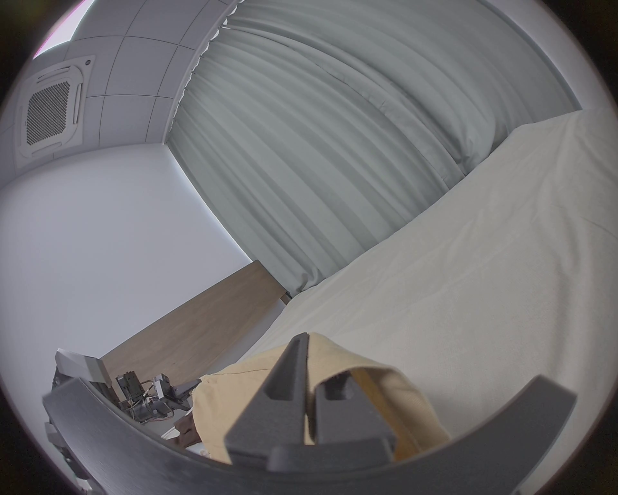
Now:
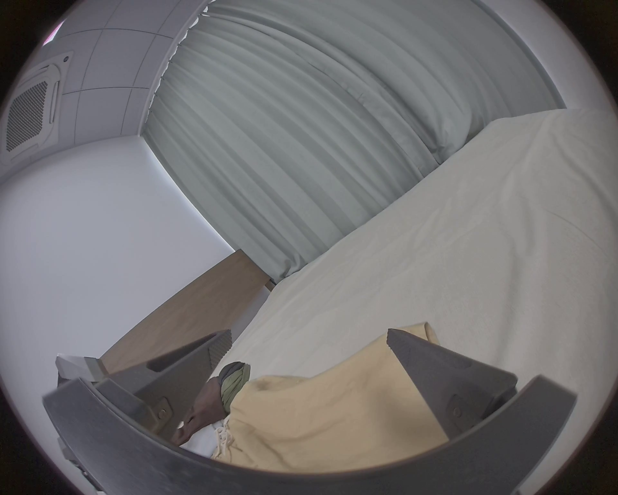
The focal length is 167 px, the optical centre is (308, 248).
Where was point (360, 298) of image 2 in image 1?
[384, 321]
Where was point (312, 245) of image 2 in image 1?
[331, 259]
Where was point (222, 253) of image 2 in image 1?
[239, 263]
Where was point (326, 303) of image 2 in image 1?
[344, 323]
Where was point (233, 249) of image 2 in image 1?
[250, 260]
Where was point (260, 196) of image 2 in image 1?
[279, 207]
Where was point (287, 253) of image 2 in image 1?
[305, 267]
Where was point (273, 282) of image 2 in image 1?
[289, 296]
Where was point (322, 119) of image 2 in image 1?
[343, 130]
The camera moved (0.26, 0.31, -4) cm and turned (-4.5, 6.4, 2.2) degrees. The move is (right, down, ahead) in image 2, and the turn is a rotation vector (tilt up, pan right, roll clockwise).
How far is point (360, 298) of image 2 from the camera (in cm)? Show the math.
In image 1: (384, 321)
Lens distortion: too large to triangulate
Estimated depth: about 40.3 cm
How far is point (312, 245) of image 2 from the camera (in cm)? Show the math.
In image 1: (331, 259)
Lens distortion: small
Without the rotation = (331, 259) rotated by (4.5, -6.4, -2.2) degrees = (312, 245)
Disparity in x = 312 - 312 = 0 px, too small to triangulate
Estimated depth: about 125.3 cm
